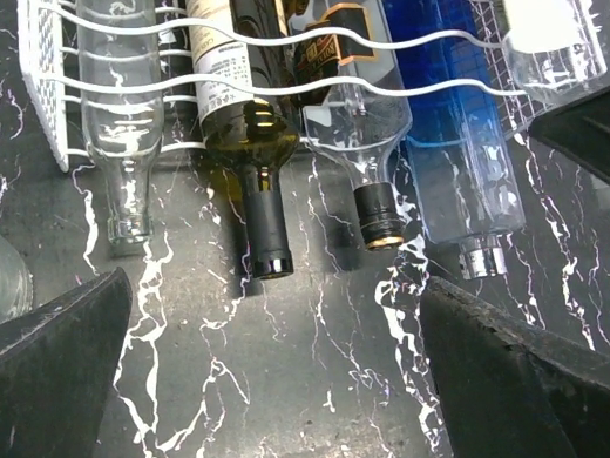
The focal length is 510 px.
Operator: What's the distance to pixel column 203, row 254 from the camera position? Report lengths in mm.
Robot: 384
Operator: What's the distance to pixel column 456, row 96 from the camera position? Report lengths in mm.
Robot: 396
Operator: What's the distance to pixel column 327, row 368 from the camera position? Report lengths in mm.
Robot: 393
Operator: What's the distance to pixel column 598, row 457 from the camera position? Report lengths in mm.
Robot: 67
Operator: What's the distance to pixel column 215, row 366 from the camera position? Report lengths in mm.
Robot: 366
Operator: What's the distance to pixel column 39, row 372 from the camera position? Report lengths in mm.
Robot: 93
